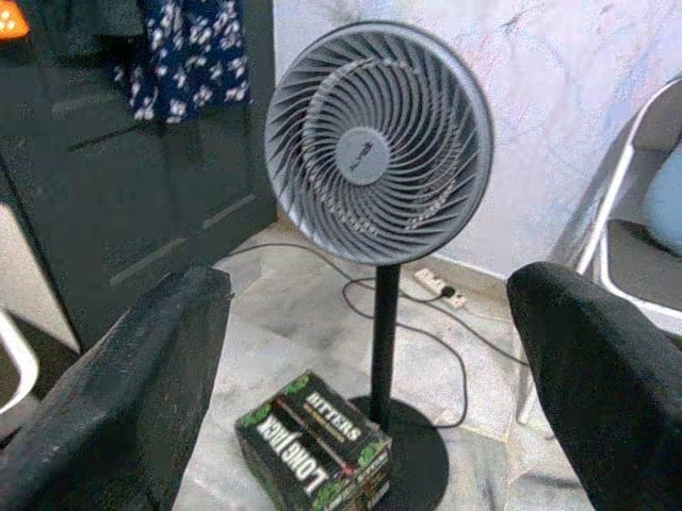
Query: What depth would a depth sensor at the camera report for pixel x=501, y=50? Report lengths in cm. Return JSON.
Result: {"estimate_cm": 100.2}
Query: What depth would a depth sensor at the camera report for pixel x=340, y=352? Report lengths in cm. Return JSON.
Result: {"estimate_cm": 108.2}
Query: What depth would a depth sensor at the camera report for pixel x=471, y=272? Report lengths in cm. Return JSON.
Result: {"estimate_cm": 126.1}
Query: What depth would a depth sensor at the camera report for pixel x=573, y=184? Report lengths in cm. Return JSON.
Result: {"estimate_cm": 105.3}
Query: What depth would a depth sensor at the camera report for pixel x=228, y=378? Report lengths in cm. Return JSON.
Result: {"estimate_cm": 100.6}
